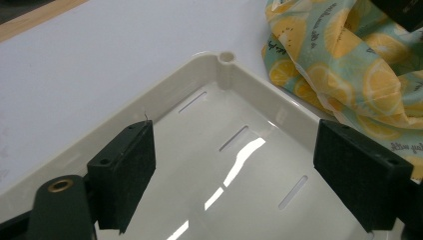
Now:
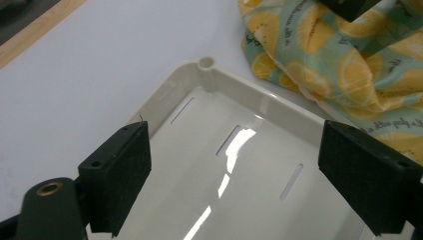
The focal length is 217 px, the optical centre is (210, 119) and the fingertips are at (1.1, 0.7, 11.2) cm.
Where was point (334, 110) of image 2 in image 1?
[350, 122]
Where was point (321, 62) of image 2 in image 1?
[346, 68]
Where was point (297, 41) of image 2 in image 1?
[324, 44]
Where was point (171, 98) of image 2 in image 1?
[183, 88]
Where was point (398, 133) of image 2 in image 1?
[415, 158]
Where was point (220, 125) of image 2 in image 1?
[229, 123]
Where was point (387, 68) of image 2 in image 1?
[413, 86]
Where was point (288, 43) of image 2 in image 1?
[314, 46]
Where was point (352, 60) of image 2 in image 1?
[379, 68]
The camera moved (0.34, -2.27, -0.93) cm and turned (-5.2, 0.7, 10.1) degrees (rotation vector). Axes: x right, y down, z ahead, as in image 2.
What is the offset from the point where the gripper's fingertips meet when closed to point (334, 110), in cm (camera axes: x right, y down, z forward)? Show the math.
Same point in image 1: (350, 122)
Lens distortion: small
Without the rotation = (350, 122) rotated by (5.2, -0.7, -10.1) degrees = (344, 78)
Disparity in y = 78 - 110 = -32 px
Pixels from centre = 78 - 119 = -41 px
Depth = (focal length × move down - pixels from centre × move ahead) / disparity = (217 × (-2.27) - (-41) × (-0.93)) / (-32) = (-492.59 - 38.13) / (-32) = -530.72 / (-32) = 16.6 cm
Right of the camera = (x - centre x) × depth / focal length = (334 - 210) × 16.6 / 217 = 9.5 cm
Down from the camera = (y - centre y) × depth / focal length = (110 - 119) × 16.6 / 217 = -0.7 cm
From the fingertips = (right, down, depth) - fingertips = (9.5, -0.7, 16.6) - (1.1, 0.7, 11.2) = (8.4, -1.4, 5.4) cm
Between the fingers? no
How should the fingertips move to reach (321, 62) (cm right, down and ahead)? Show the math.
Same point in image 1: (346, 68)
Lens distortion: small
Without the rotation = (346, 68) rotated by (5.2, -0.7, -10.1) degrees = (333, 24)
Disparity in y = 24 - 62 = -38 px
Pixels from centre = 24 - 119 = -95 px
Depth = (focal length × move down - pixels from centre × move ahead) / disparity = (217 × (-2.27) - (-95) × (-0.93)) / (-38) = (-492.59 - 88.35) / (-38) = -580.94 / (-38) = 15.3 cm
Right of the camera = (x - centre x) × depth / focal length = (321 - 210) × 15.3 / 217 = 7.8 cm
Down from the camera = (y - centre y) × depth / focal length = (62 - 119) × 15.3 / 217 = -4.0 cm
From the fingertips = (right, down, depth) - fingertips = (7.8, -4.0, 15.3) - (1.1, 0.7, 11.2) = (6.7, -4.7, 4.1) cm
Between the fingers? no
